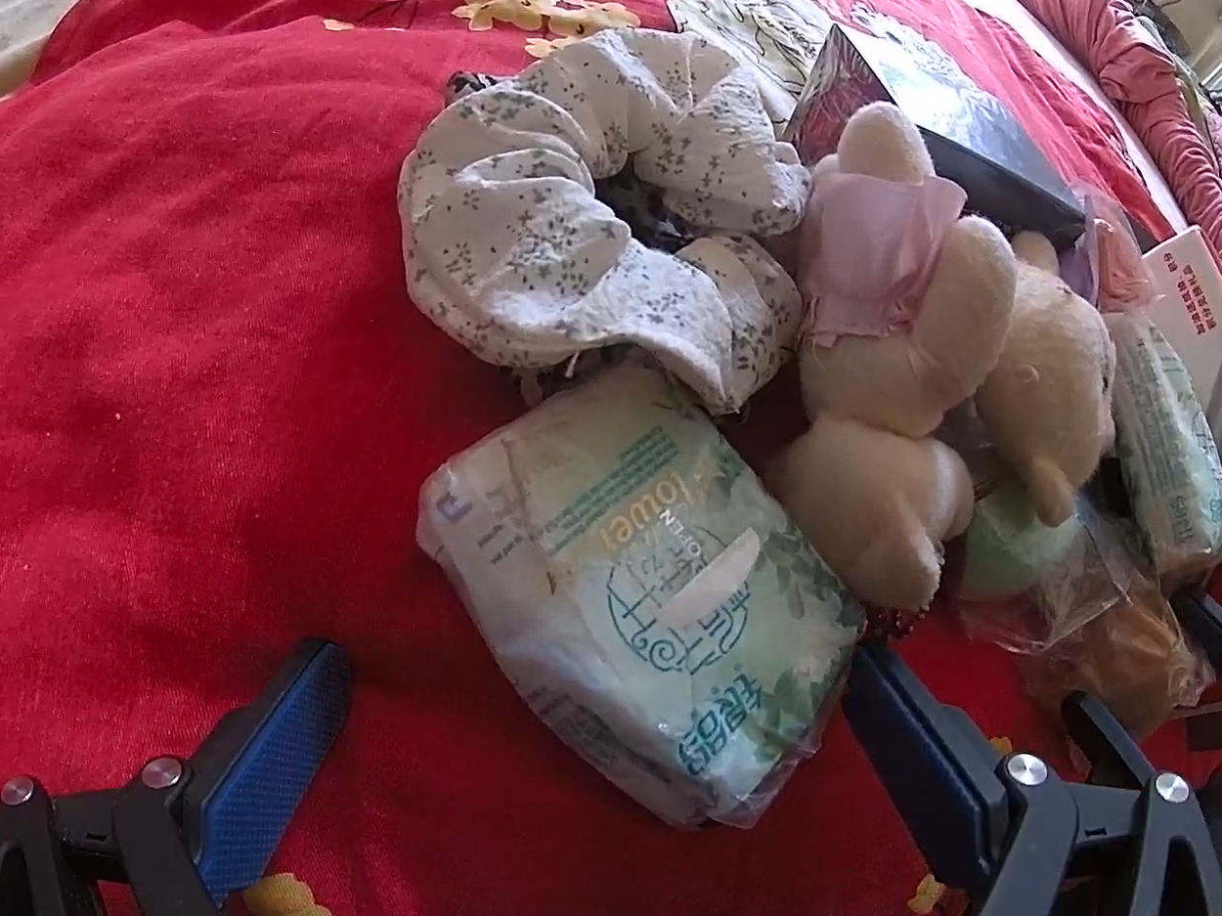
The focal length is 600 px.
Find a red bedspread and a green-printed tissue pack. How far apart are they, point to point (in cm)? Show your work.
Red bedspread: pixel (142, 402), depth ~ 9.9 cm
Green-printed tissue pack: pixel (625, 565), depth ~ 9.3 cm
Difference across the image ~ 10.4 cm
Depth difference = 9.9 - 9.3 = 0.6 cm
Total distance = sqrt(difference across the image**2 + depth difference**2) = sqrt(10.4**2 + 0.6**2) = 10.4 cm
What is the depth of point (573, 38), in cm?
17.9
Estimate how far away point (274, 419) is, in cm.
10.7
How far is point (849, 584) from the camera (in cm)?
10.2
